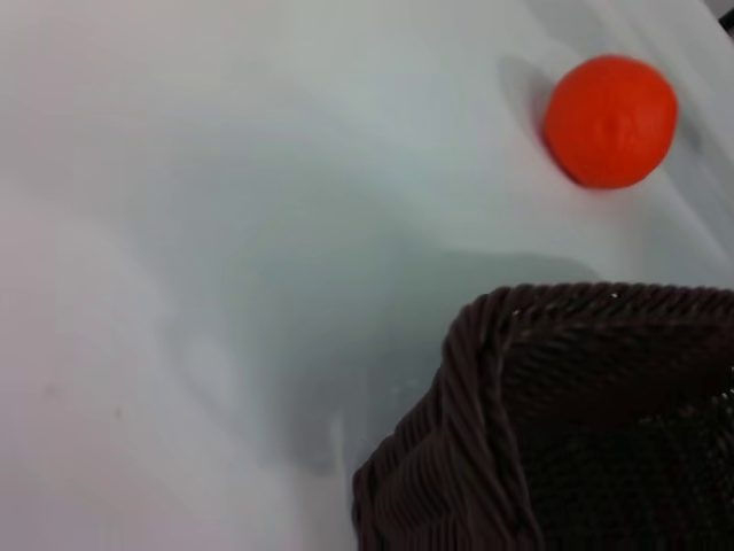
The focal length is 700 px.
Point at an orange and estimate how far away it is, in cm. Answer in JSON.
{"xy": [610, 121], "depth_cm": 41.5}
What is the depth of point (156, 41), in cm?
31.2
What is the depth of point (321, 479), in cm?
25.3
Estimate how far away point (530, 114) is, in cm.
45.4
